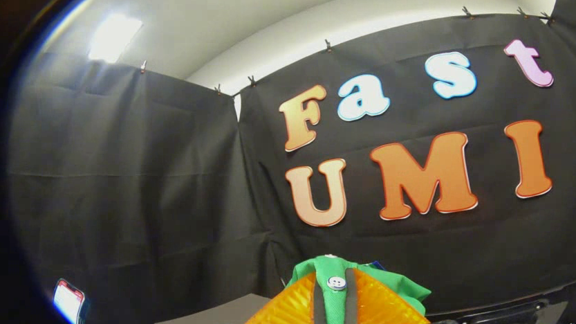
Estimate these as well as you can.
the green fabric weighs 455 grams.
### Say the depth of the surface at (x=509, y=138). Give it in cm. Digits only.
49.4

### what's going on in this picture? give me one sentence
a gripper with orange fingers is holding some green fabric in front of black curtains, with colorful letters spelling "fast umi" on one of them.

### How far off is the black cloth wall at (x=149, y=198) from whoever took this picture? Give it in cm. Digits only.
83.1

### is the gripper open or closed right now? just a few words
closed, holding green fabric

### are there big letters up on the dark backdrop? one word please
yes

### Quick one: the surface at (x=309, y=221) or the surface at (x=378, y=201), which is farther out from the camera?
surface at (x=309, y=221)

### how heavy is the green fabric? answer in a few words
455 grams

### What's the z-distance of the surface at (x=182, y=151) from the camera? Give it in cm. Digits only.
104.6

